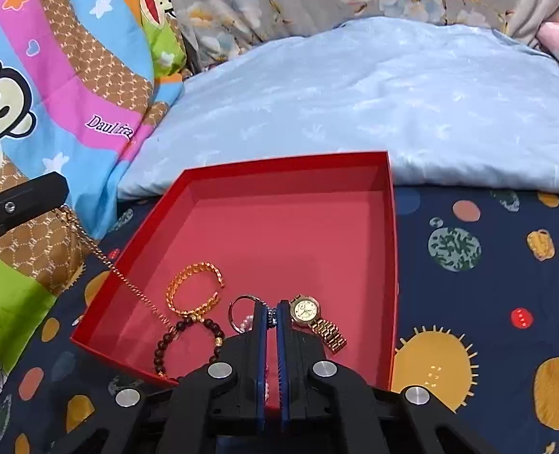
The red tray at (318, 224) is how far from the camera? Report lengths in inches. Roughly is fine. About 11in.
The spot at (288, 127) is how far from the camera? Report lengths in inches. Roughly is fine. About 16in.
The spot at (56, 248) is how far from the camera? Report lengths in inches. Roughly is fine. About 13in.
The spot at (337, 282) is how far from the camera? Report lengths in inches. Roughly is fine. About 9in.
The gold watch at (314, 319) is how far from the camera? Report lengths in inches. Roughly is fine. About 8in.
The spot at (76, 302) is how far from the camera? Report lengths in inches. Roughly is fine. About 12in.
